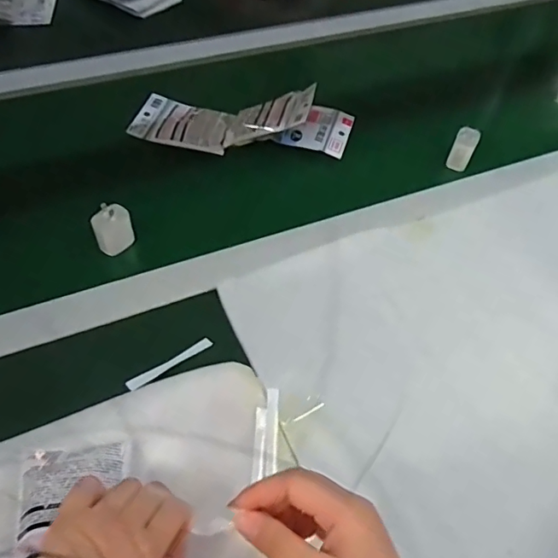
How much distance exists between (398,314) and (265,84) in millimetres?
679

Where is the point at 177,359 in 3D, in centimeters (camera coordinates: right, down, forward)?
(-10.2, 8.1, 51.3)

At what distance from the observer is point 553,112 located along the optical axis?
4.230 feet

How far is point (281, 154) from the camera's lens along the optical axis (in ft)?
2.346

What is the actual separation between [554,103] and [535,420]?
42.39 inches

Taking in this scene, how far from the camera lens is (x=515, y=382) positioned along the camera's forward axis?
0.503 meters

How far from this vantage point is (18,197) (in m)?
0.695

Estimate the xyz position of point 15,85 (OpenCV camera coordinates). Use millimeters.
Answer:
(-390, -286, 759)

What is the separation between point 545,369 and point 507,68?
37.55 inches

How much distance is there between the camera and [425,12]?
1048mm

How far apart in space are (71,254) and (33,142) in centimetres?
17.9

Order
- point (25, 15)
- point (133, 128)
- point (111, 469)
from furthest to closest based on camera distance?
1. point (25, 15)
2. point (133, 128)
3. point (111, 469)

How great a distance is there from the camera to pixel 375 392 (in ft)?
1.634

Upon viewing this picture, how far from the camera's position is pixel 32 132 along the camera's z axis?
68.2 centimetres

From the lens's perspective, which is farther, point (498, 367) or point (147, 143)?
point (147, 143)

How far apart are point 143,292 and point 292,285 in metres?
0.163

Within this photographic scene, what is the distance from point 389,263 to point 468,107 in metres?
0.819

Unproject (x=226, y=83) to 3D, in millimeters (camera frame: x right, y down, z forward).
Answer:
(-103, -383, 1002)

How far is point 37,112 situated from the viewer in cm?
68.1

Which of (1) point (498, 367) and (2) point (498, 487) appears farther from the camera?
(1) point (498, 367)

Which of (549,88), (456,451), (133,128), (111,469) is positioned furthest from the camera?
(549,88)

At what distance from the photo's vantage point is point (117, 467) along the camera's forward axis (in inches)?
16.69

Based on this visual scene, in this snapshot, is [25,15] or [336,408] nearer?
[336,408]
